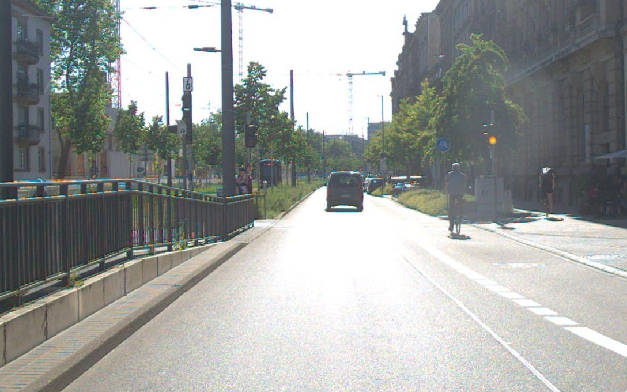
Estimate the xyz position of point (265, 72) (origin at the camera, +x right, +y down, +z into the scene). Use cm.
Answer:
(-211, -517, 4091)

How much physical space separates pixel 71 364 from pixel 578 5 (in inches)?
1330

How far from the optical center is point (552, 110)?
44004mm

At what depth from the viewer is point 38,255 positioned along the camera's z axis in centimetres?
811

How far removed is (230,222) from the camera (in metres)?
22.2

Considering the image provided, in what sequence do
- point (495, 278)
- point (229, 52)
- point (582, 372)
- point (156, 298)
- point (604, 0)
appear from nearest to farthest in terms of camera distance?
point (582, 372) < point (156, 298) < point (495, 278) < point (229, 52) < point (604, 0)

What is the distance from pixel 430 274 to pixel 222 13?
482 inches

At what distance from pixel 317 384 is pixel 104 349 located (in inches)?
78.9

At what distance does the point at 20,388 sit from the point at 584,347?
486 cm

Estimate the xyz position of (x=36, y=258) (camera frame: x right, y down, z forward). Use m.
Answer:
(-2.36, 0.50, 8.07)

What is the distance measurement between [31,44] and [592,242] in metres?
63.6

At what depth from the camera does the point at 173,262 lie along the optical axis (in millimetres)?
13940

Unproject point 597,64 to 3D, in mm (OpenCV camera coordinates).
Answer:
(11060, -4882, 35643)

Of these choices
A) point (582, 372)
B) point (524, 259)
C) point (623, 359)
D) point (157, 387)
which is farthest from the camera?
point (524, 259)

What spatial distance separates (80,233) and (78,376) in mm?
2766

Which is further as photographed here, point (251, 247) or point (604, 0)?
point (604, 0)

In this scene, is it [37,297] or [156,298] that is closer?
[37,297]

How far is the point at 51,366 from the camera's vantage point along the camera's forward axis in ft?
22.6

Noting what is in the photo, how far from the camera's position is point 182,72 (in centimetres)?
2623

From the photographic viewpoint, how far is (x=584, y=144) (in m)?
40.1

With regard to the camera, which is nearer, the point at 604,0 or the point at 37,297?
the point at 37,297

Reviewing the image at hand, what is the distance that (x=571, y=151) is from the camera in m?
40.7

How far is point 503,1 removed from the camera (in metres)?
57.8
